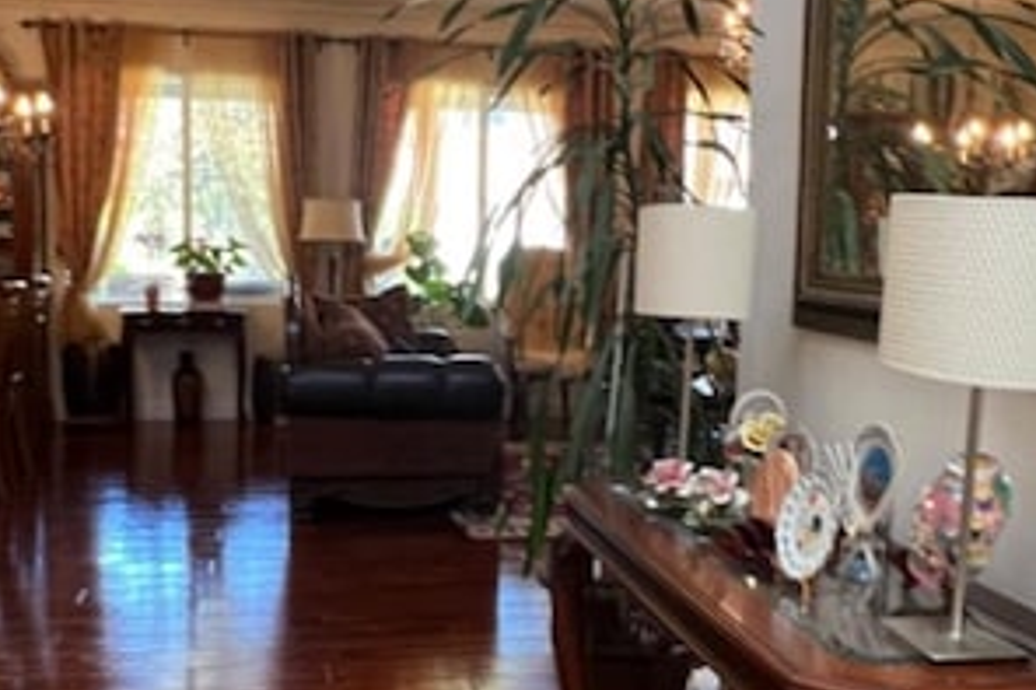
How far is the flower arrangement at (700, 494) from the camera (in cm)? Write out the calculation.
Opposite edges: (637, 485), (749, 504)
Real span ≈ 21.7 cm
Span in pixels = √((749 - 637)² + (504 - 485)²) = 114 px
Focal length ≈ 1210 px
Depth = focal length × real span / span in pixels = 1210 × 21.7 / 114 = 230.3 cm
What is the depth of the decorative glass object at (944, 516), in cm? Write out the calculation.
Opposite edges: (987, 454), (925, 599)
Real span ≈ 22.7 cm
Span in pixels = √((987 - 925)² + (599 - 454)²) = 158 px
Depth = focal length × real span / span in pixels = 1210 × 22.7 / 158 = 173.8 cm
